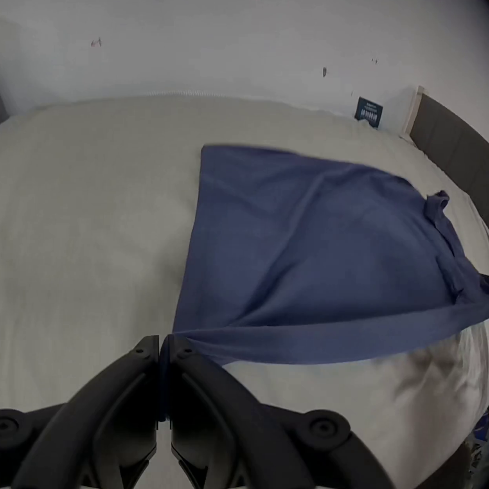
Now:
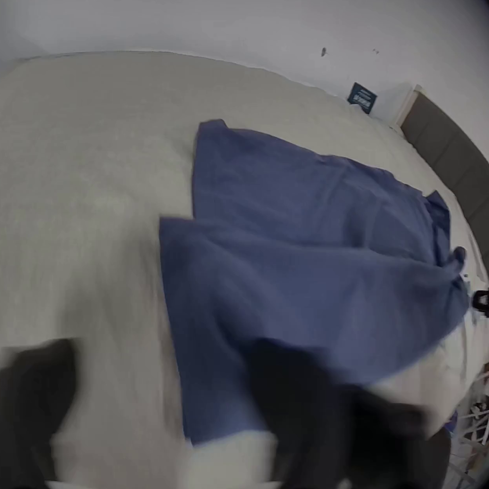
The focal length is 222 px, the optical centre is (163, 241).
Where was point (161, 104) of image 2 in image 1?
[173, 135]
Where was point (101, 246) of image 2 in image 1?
[124, 281]
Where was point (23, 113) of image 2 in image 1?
[44, 152]
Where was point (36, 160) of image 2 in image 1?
[61, 200]
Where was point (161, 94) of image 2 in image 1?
[172, 124]
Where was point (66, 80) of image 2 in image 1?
[82, 115]
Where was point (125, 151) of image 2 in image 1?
[142, 188]
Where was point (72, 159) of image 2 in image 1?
[94, 198]
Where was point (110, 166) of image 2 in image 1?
[129, 204]
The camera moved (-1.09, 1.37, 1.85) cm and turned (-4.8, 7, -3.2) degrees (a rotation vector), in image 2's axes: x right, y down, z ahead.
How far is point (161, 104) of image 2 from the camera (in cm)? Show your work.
Same point in image 1: (173, 135)
Lens distortion: too large to triangulate
Depth ≈ 31.5 cm
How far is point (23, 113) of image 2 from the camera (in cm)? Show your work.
Same point in image 1: (44, 152)
Lens distortion: too large to triangulate
Depth ≈ 29.9 cm
